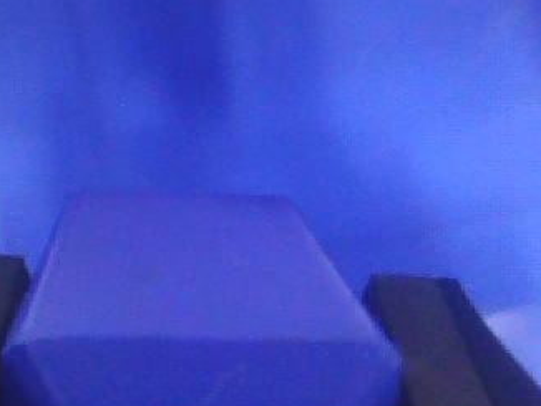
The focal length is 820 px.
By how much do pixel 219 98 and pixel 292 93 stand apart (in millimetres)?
22

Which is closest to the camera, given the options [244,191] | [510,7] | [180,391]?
[180,391]

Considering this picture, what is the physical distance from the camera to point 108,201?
0.12 m

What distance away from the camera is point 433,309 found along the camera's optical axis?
0.338ft

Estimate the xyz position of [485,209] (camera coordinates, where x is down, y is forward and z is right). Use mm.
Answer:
(2, 252, 63)

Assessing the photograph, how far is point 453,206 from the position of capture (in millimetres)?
251

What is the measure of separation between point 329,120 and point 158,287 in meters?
0.16

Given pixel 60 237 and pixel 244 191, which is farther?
pixel 244 191

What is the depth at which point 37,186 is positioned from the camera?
0.753 feet

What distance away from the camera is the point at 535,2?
266 mm

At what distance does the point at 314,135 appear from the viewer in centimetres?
24.8

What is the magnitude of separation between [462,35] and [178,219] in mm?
173

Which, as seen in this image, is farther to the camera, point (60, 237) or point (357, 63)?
point (357, 63)

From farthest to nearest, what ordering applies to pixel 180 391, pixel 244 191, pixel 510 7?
pixel 510 7 → pixel 244 191 → pixel 180 391

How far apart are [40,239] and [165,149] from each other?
0.146 feet

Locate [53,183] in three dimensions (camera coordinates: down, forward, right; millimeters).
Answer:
(-6, 231, -62)

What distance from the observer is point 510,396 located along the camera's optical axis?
3.58 inches

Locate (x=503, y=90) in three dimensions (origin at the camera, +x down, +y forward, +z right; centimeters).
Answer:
(-3.5, 26.0, 7.1)

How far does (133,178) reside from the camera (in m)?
0.24

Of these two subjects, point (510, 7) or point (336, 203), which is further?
point (510, 7)

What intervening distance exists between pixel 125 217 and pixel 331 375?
41mm

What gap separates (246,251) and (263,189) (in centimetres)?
13.6

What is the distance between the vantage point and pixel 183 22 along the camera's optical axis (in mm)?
248
